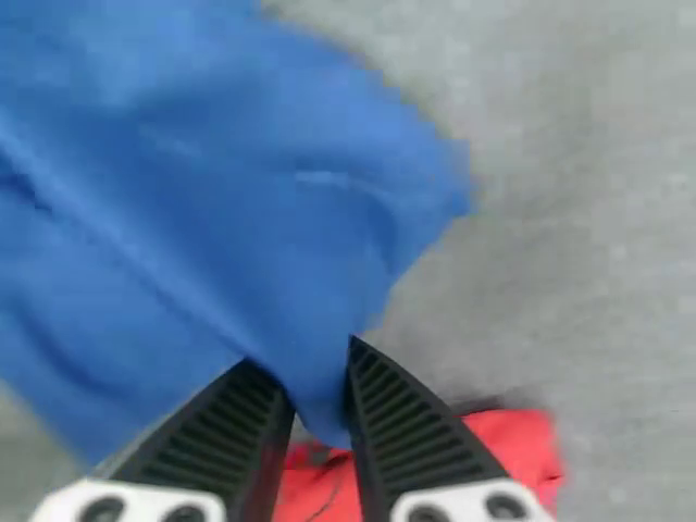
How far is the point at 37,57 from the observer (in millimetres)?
187

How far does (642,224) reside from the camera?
27.7cm

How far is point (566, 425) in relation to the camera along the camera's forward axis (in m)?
0.309

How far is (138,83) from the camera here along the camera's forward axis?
193 millimetres

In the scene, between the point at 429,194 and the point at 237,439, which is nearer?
the point at 237,439

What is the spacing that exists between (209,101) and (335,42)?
6.2 centimetres

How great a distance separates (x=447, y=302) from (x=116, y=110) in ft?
0.594

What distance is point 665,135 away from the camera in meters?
0.265

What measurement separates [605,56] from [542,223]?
8.8 cm

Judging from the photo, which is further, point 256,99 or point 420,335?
point 420,335

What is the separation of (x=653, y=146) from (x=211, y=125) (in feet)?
0.749

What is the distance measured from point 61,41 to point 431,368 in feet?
0.754

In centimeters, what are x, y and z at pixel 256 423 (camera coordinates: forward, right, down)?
(9.7, -2.0, 3.2)

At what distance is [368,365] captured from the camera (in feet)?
0.396

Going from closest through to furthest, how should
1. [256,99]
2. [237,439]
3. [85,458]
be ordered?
[237,439]
[256,99]
[85,458]

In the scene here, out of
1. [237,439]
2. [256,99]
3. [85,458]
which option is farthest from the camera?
[85,458]

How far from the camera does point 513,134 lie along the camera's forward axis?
24.7 centimetres

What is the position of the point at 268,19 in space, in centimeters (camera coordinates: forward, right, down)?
(20.6, -3.8, -10.2)

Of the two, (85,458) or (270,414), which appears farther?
(85,458)

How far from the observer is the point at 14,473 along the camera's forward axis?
24.3 cm

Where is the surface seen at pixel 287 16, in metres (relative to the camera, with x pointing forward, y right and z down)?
(0.211, -0.030, -0.105)

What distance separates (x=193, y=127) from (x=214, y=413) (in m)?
0.143

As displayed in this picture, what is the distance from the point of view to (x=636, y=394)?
12.35 inches
